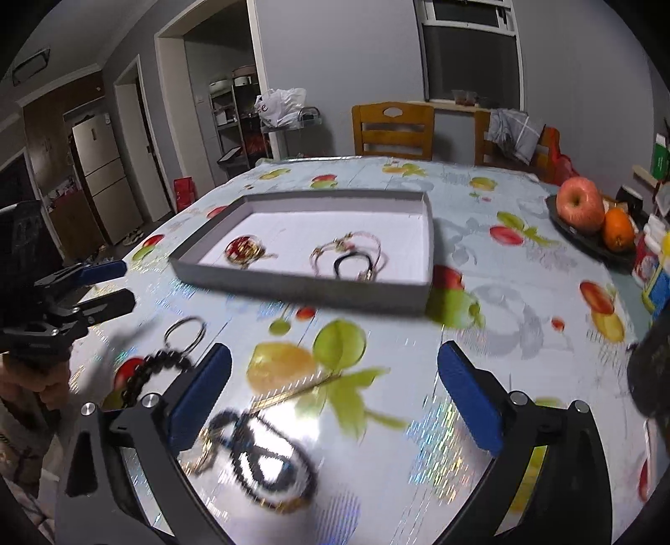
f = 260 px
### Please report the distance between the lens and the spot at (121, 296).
0.139m

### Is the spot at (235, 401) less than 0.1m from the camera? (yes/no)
No

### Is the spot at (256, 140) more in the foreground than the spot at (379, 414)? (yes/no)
No

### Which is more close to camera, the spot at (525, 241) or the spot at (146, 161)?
The spot at (525, 241)

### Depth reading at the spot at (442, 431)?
0.130m

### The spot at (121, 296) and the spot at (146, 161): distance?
3.571m

